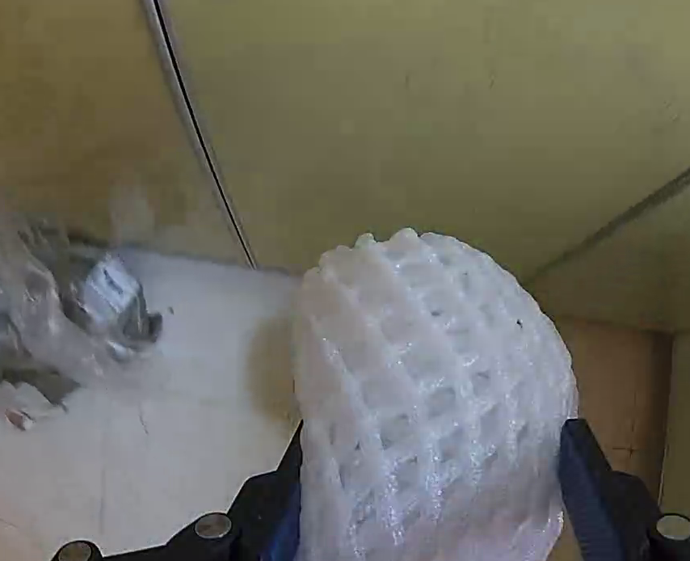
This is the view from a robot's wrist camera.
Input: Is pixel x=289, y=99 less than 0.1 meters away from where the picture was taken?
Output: No.
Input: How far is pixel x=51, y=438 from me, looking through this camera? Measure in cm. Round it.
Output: 66 centimeters.
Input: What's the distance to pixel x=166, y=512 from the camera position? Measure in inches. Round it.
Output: 25 inches.
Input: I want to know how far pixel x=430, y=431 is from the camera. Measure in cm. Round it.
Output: 10 centimeters.
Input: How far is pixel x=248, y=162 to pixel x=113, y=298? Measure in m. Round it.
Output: 0.40 meters.
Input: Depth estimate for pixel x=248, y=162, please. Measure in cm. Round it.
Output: 35 centimeters.
